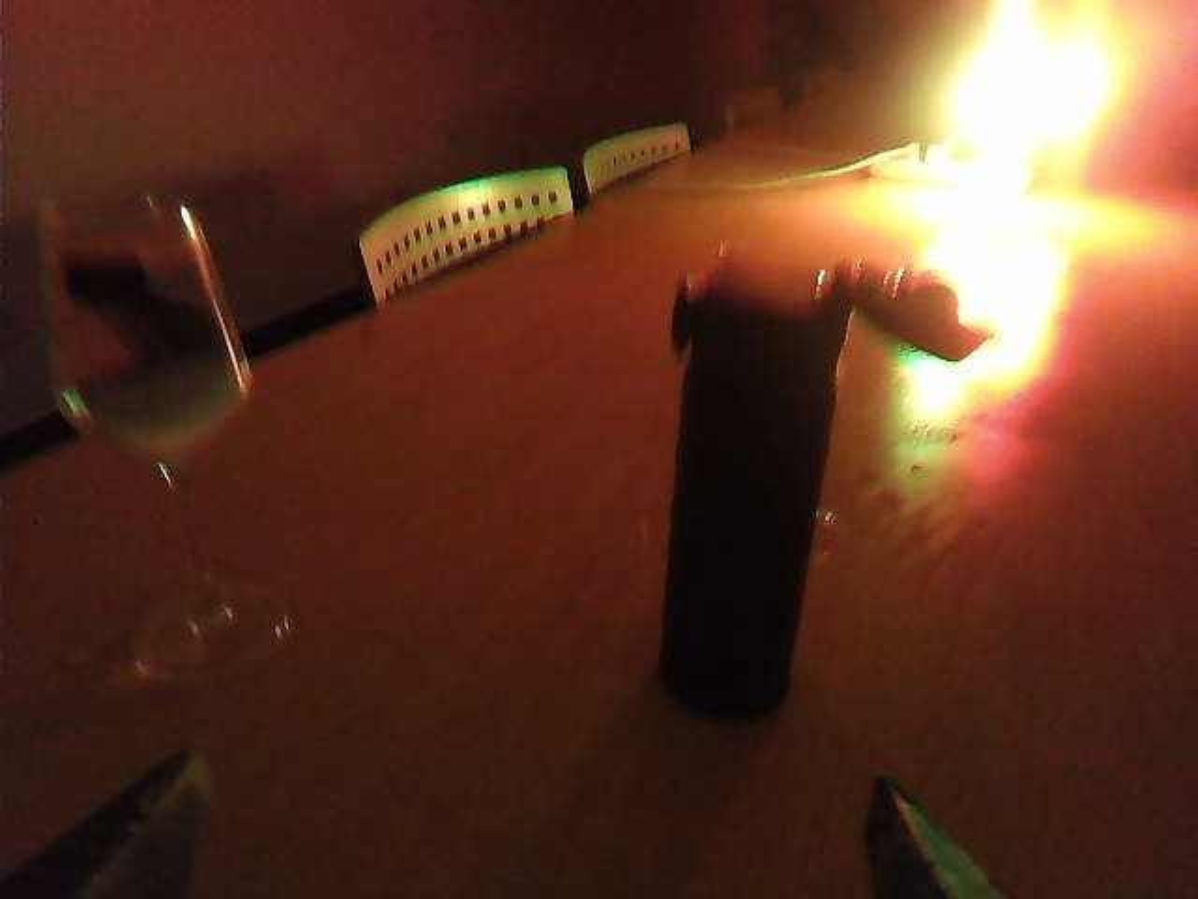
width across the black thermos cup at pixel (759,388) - 6.2 centimeters
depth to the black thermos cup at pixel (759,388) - 33.3 centimeters
